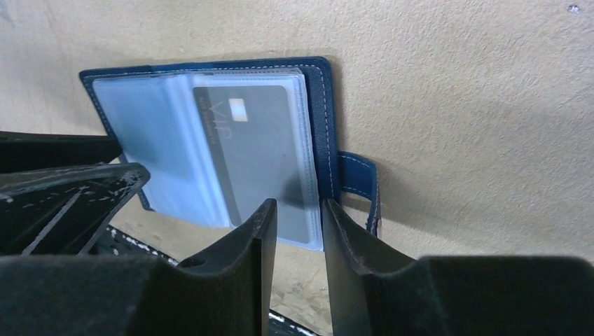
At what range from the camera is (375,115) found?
12.5cm

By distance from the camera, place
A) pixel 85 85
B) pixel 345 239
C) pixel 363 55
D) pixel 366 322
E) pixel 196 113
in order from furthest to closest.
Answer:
pixel 85 85
pixel 196 113
pixel 363 55
pixel 345 239
pixel 366 322

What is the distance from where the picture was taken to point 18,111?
25.5 cm

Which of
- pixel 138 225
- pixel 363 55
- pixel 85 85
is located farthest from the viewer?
pixel 138 225

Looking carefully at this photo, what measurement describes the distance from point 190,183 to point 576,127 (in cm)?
18.0

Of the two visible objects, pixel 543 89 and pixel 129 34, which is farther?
pixel 129 34

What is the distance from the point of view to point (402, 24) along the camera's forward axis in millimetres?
105

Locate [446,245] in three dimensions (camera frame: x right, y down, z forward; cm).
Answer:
(6.7, 3.4, 14.1)

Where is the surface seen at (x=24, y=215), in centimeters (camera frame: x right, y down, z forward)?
(-12.2, 1.9, 13.2)

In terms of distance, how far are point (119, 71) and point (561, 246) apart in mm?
230

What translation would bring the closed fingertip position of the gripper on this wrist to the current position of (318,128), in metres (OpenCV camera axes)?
(0.008, -0.035, -0.017)

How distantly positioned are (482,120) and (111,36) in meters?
0.189

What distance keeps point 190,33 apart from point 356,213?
11.8 cm

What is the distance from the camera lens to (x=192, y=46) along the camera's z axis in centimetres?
14.7

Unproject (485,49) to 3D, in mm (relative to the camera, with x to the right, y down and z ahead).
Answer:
(60, -40, 98)

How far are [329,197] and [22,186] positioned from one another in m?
0.131

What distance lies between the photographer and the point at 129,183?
0.552 feet

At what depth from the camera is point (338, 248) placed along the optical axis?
0.090 metres

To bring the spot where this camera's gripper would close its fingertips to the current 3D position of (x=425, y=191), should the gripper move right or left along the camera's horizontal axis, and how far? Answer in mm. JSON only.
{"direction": "right", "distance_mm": 55}

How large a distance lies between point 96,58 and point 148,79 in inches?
2.11

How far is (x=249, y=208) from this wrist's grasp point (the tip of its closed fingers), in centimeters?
4.0

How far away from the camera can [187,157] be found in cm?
17.3

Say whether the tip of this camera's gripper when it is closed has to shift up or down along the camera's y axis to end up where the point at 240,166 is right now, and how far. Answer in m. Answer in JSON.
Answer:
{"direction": "up", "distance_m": 0.019}

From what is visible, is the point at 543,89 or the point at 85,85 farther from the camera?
the point at 85,85

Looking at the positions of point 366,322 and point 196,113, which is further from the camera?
point 196,113

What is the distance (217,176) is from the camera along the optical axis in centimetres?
17.4

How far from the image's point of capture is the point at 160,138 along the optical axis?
6.90 inches
